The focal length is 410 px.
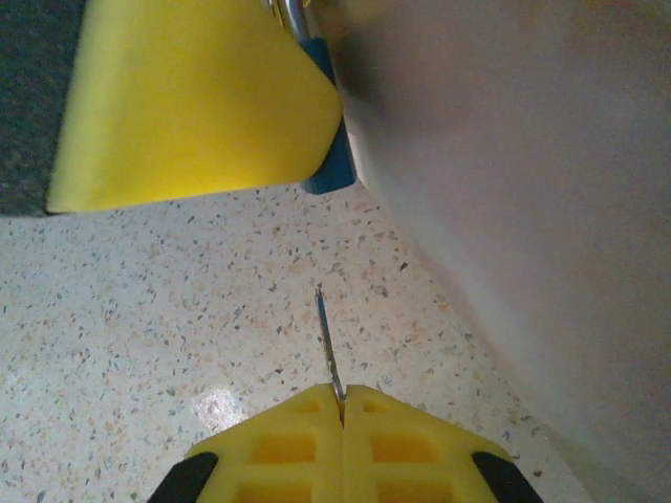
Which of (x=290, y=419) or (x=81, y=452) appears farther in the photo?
(x=81, y=452)

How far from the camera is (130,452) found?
163 mm

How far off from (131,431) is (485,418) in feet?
0.451

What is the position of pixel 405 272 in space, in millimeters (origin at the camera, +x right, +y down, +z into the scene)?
(25, 6, 148)

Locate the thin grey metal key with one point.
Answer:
[326, 341]

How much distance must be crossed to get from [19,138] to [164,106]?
0.048 feet

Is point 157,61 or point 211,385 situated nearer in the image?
point 157,61

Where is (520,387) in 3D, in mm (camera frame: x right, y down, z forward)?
(53, 38, 117)

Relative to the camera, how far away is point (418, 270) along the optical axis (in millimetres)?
147

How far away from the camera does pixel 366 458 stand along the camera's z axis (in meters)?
0.063

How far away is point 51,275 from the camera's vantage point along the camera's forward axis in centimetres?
21.4

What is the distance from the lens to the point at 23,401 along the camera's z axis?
0.191 meters

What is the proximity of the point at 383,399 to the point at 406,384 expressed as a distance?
0.187 ft

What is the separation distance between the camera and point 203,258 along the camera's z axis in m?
0.182

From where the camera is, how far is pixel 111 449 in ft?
0.545

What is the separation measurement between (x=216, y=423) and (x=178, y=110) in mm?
137

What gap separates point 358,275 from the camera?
15.5 centimetres

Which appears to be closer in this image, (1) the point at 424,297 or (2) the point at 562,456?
(2) the point at 562,456
